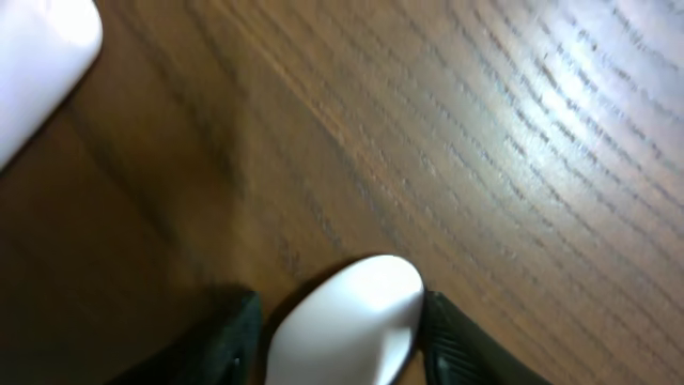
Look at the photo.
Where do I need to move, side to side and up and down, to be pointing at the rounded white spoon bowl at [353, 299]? Move 0.4 centimeters to the right and 0.6 centimeters up to align with the rounded white spoon bowl at [353, 299].
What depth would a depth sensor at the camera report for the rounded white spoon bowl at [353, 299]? 9.2 centimeters, roughly.
